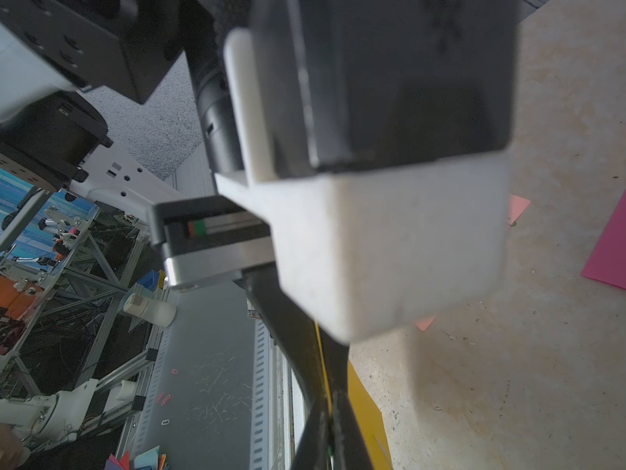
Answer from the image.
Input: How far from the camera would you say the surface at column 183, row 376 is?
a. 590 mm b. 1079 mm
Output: a
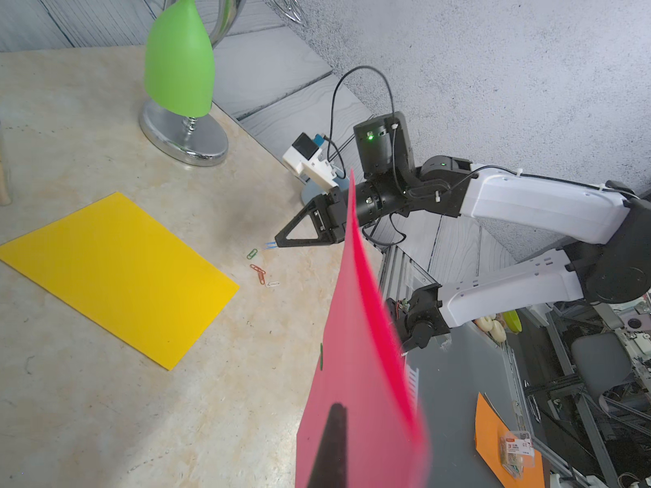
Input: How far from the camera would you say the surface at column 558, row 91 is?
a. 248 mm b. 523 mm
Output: b
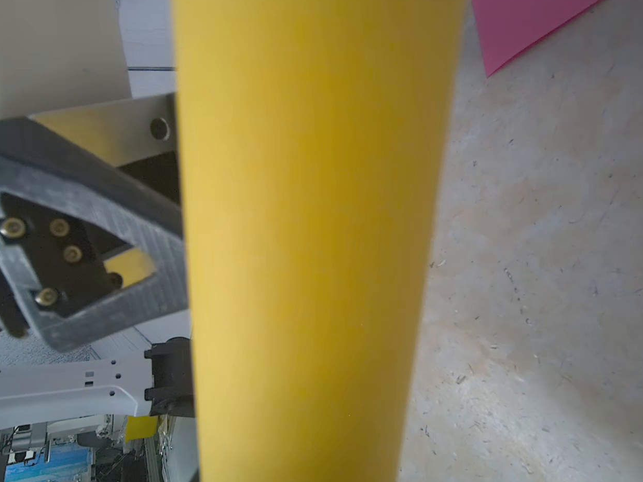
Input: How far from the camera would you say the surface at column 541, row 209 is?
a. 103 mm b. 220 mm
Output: b
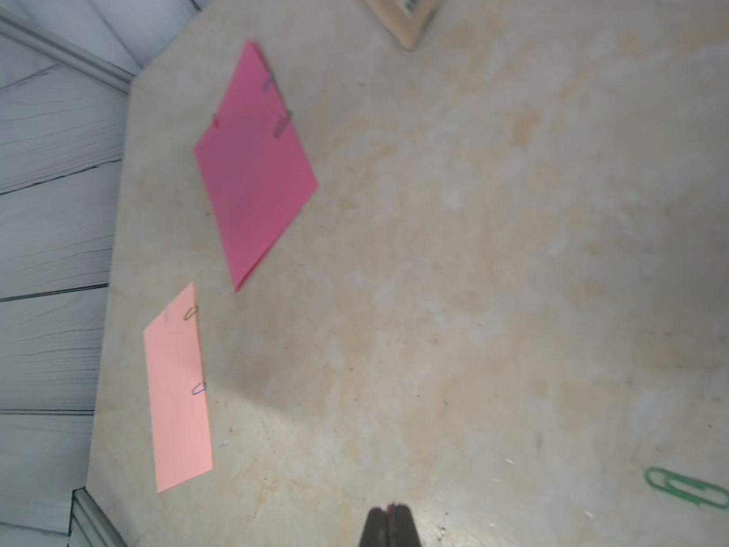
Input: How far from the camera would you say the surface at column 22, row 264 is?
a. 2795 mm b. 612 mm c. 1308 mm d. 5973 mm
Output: b
